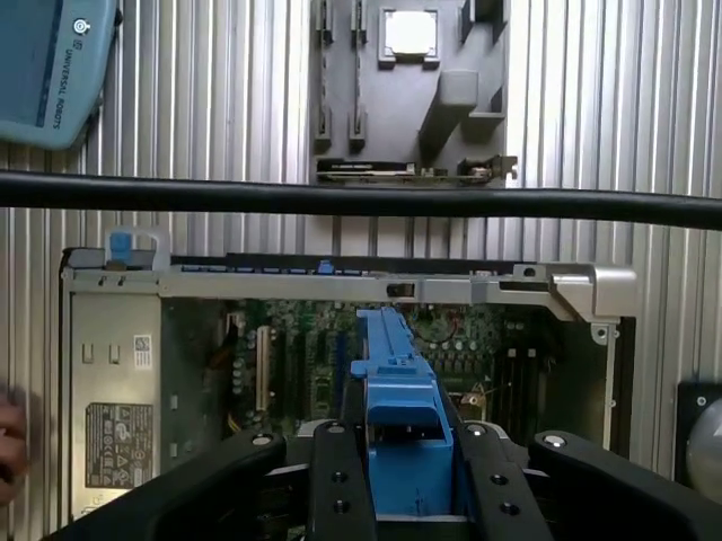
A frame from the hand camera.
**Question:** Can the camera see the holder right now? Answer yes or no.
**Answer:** yes

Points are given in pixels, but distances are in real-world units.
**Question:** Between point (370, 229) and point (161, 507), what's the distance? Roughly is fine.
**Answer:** roughly 42 centimetres

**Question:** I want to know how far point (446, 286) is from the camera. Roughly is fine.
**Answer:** It's 32 centimetres away.

